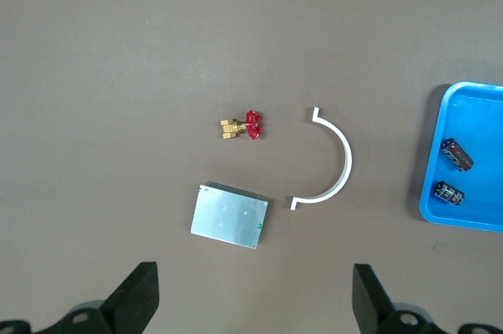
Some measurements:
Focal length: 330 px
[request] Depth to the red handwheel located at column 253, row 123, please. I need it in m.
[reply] 0.585
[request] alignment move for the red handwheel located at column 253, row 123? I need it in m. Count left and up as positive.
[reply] 0.031, 0.085
